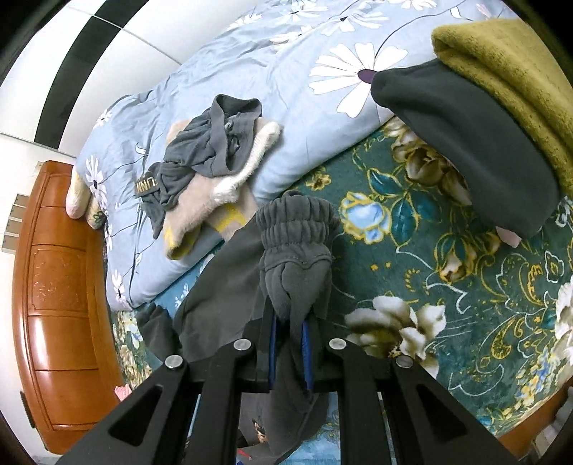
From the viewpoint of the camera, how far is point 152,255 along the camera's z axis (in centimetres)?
51.2

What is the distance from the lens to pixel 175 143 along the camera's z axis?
372 mm

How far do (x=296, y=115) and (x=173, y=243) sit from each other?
0.316m

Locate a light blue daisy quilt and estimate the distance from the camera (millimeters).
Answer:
[304, 72], 320 millimeters

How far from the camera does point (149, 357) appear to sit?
1.855 ft

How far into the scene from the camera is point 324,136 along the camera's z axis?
30.4cm

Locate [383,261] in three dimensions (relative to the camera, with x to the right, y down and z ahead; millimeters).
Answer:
(130, 21, 273)

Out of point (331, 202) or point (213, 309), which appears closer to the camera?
point (213, 309)

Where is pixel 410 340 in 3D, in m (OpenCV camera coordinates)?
(0.164, 0.125, 0.234)

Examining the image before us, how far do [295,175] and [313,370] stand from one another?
1.027 feet

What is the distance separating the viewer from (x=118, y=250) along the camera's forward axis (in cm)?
60.9

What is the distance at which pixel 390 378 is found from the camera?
0.062 metres

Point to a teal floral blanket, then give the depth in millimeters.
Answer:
[447,286], 221 millimeters

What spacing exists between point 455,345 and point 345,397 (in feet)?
0.865

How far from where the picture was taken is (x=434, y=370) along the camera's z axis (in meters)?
0.206

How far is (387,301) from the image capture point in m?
0.261

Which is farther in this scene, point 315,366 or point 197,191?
point 197,191

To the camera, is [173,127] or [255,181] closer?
[255,181]

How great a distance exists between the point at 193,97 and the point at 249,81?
27.9 cm

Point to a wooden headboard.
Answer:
(60, 286)
